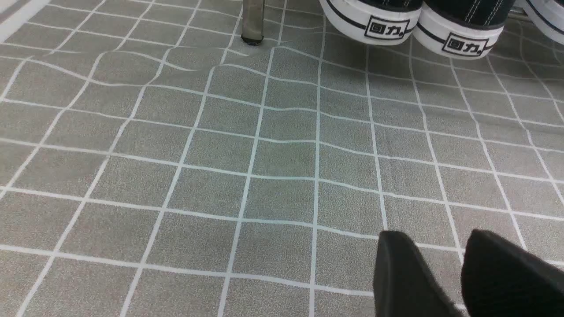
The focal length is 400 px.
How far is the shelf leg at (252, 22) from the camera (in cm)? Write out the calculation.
Physical size ~ 2.3 cm
Endpoints: (241, 22), (263, 22)
Size in the image = 263 - 241 = 22 px
Depth = focal length * physical size / size in the image = 400 * 2.3 / 22 = 41.8 cm
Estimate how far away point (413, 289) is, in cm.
8.7
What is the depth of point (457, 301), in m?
0.241
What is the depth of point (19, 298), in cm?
21.1
